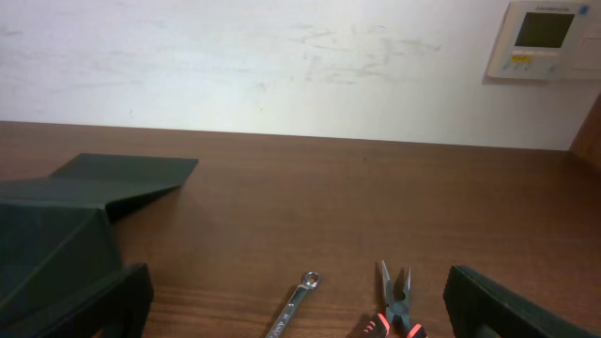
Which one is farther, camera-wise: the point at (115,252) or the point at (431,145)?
point at (431,145)
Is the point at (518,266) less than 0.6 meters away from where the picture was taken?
yes
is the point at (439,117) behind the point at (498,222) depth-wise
yes
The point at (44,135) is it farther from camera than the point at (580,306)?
yes
